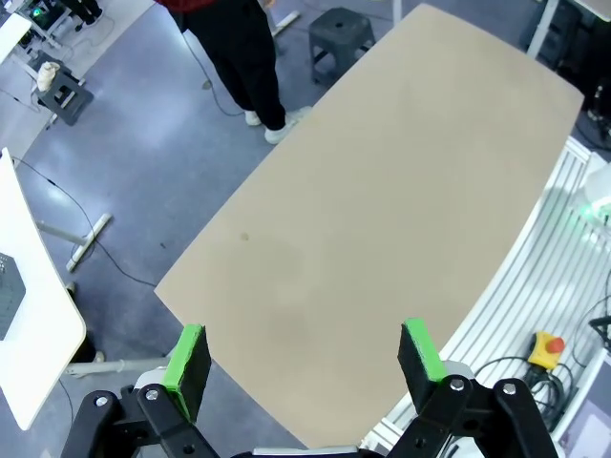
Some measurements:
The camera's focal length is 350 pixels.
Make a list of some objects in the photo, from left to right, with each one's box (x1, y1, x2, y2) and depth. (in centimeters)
- white table: [0, 149, 86, 430], 86.0 cm
- dark gray plastic stool: [35, 71, 94, 126], 239.5 cm
- beige cloth: [36, 62, 60, 92], 186.7 cm
- beige cloth: [157, 5, 581, 447], 75.7 cm
- dark gray plastic stool: [309, 8, 375, 86], 152.0 cm
- white table: [363, 137, 611, 450], 75.9 cm

